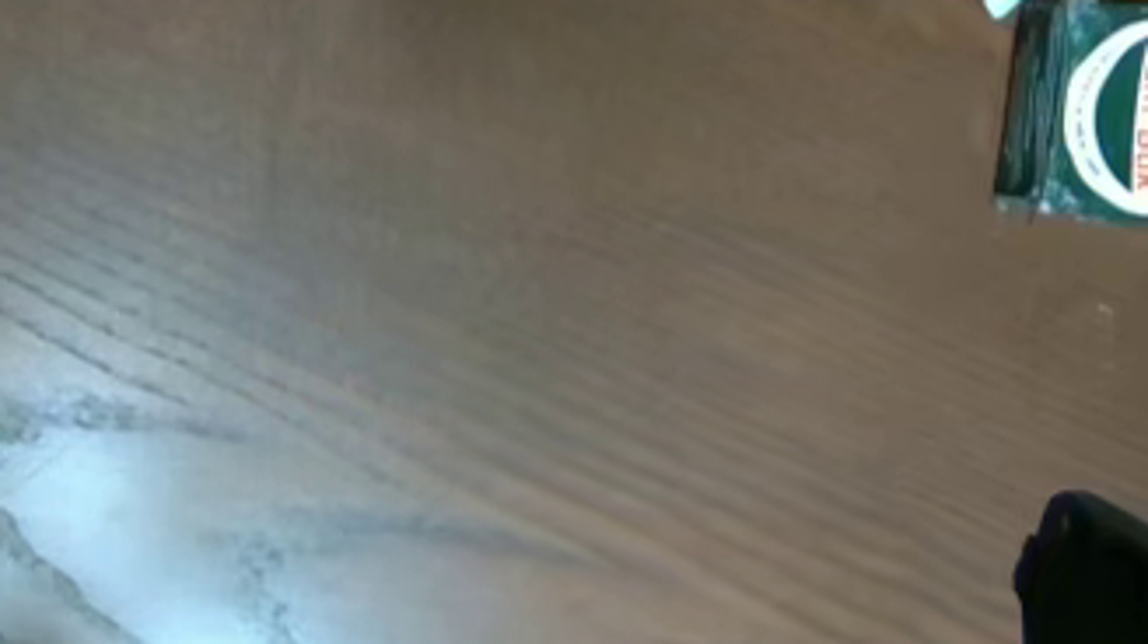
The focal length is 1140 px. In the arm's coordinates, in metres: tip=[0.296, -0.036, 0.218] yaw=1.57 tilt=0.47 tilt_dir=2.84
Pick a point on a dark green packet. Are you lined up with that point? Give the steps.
Dark green packet: at (1135, 71)
Spot straight below the gripper: (341, 270)
Gap right in the image ≈ 0.223 m
Gap up in the image ≈ 0.057 m
Image right, in the arm's axes = (cos(yaw), sin(yaw)) = (cos(1.57), sin(1.57)) = (0.001, 1.000)
Image up, in the arm's axes = (-sin(yaw), cos(yaw)) = (-1.000, 0.001)
Move = gap right × image right + gap up × image up = 0.223 × (0.001, 1.000) + 0.057 × (-1.000, 0.001) = (-0.057, 0.223) m
New position = tip + move = (0.296, -0.036) + (-0.057, 0.223) = (0.239, 0.187) m
Length of the move = √((-0.057)² + 0.223²) = 0.230 m
Lined up (within 0.02 m)? 0.230 ≥ 0.02, so no
